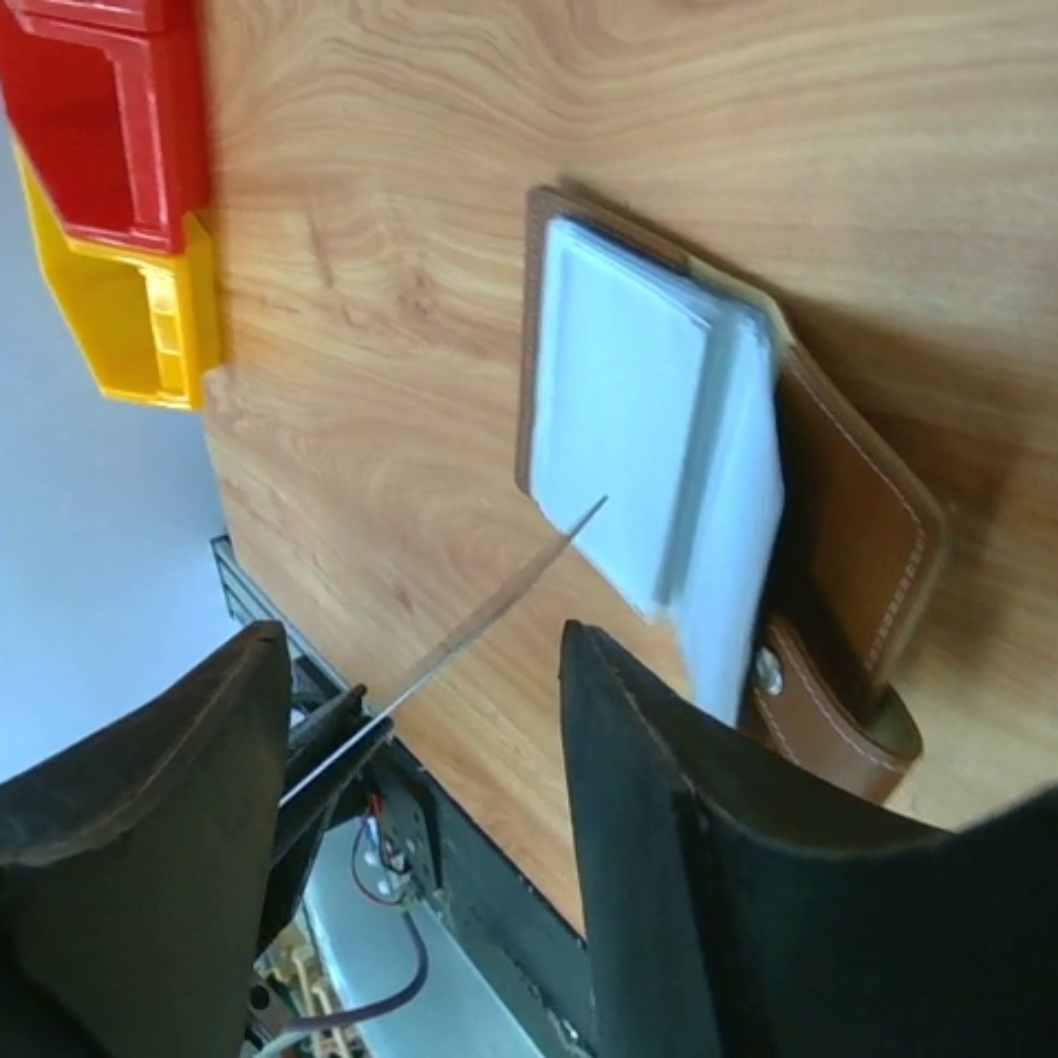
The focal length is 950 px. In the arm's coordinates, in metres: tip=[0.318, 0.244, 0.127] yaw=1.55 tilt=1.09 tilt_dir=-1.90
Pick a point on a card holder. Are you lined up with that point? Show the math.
Card holder: pixel (854, 567)
Going straight down, the gripper lands at: (807, 481)
Gap right in the image ≈ 0.017 m
Gap up in the image ≈ -0.009 m
Image right, in the arm's axes = (cos(yaw), sin(yaw)) = (cos(1.55), sin(1.55)) = (0.021, 1.000)
Image up, in the arm's axes = (-sin(yaw), cos(yaw)) = (-1.000, 0.021)
Move = gap right · image right + gap up · image up = 0.017 · (0.021, 1.000) + (-0.009) · (-1.000, 0.021) = (0.009, 0.017) m
Target = tip + move = (0.318, 0.244) + (0.009, 0.017) = (0.327, 0.261) m
Length of the move = √(0.009² + 0.017²) = 0.019 m
Lined up (within 0.02 m)? 0.019 < 0.02, so yes
